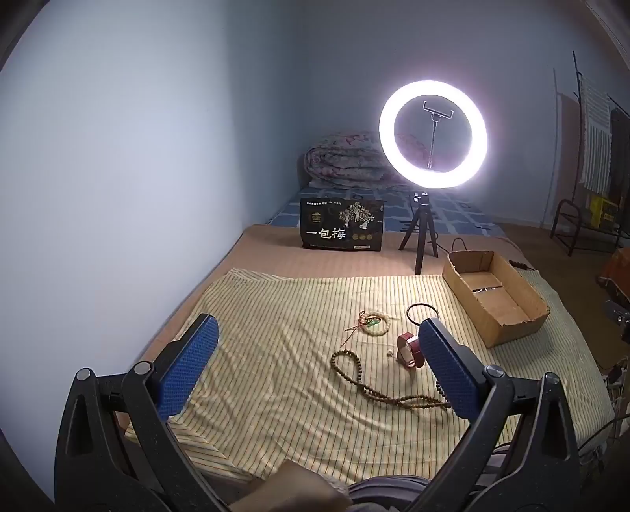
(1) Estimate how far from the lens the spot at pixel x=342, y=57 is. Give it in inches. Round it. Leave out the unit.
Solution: 54
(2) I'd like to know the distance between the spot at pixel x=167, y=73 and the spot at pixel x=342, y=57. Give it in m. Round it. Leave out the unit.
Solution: 1.51
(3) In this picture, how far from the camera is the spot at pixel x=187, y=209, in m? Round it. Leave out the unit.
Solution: 0.53
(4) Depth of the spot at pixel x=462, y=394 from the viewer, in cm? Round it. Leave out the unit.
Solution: 6
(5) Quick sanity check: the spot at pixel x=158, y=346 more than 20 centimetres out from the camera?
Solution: Yes
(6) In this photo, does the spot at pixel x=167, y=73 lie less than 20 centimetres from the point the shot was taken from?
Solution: No
